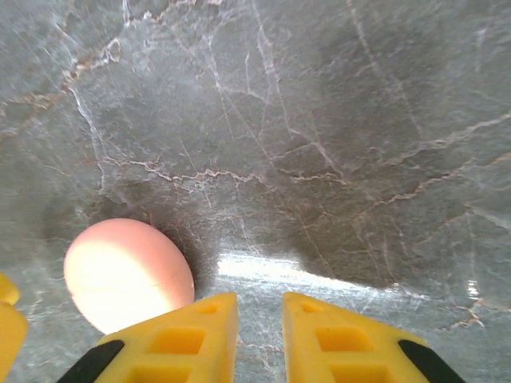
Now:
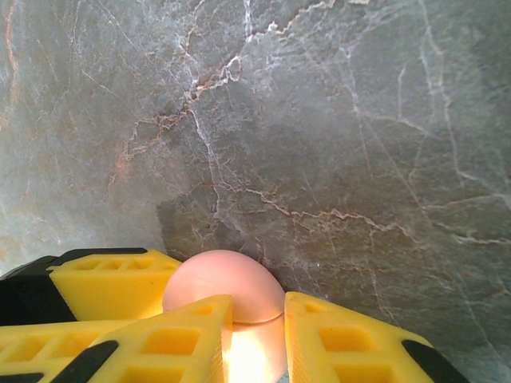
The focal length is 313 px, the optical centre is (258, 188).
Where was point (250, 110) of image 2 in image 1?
[131, 88]
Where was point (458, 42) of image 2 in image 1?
[279, 37]
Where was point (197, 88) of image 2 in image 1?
[77, 67]
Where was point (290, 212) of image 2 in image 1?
[171, 177]
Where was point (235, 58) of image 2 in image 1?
[115, 41]
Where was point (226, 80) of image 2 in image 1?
[106, 61]
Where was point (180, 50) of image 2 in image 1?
[56, 30]
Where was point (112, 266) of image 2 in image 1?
out of view
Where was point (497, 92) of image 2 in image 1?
[304, 72]
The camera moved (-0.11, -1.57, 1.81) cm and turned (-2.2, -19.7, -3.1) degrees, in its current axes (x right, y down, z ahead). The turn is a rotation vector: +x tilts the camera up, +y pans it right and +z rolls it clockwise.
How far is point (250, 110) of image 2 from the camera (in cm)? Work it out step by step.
Same point in image 1: (131, 88)
Lens distortion: small
Corrected for the turn = (131, 88) rotated by (2.2, 19.7, 3.1) degrees = (250, 79)
Disparity in y = 79 − 110 = -31 px
Pixels from centre = 79 − 188 = -109 px
Depth = (focal length × move down − pixels from centre × move ahead) / disparity = (313 × (-1.57) − (-109) × 1.81) / (-31) = (-491.41 − (-197.29)) / (-31) = -294.12 / (-31) = 9.5 cm
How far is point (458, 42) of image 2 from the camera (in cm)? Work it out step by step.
Same point in image 1: (279, 37)
Lens distortion: small
Corrected for the turn = (279, 37) rotated by (2.2, 19.7, 3.1) degrees = (406, 11)
Disparity in x = 406 − 458 = -52 px
Pixels from centre = 406 − 258 = 148 px
Depth = (focal length × move right − pixels from centre × move ahead) / disparity = (313 × (-0.11) − 148 × 1.81) / (-52) = (-34.43 − 267.88) / (-52) = -302.31 / (-52) = 5.8 cm
